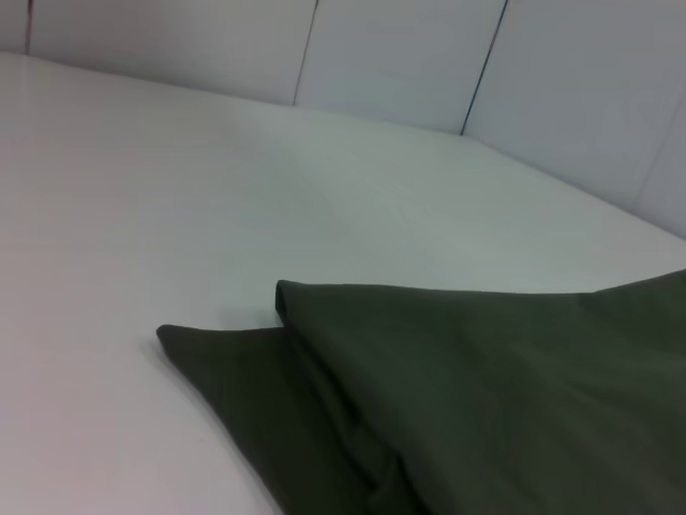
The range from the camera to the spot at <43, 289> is 0.34 m.
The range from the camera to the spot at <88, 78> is 0.85 m.
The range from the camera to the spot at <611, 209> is 0.98 m.
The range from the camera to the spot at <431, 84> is 1.20 m.
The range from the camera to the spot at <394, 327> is 0.34 m.
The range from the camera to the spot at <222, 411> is 0.28 m.
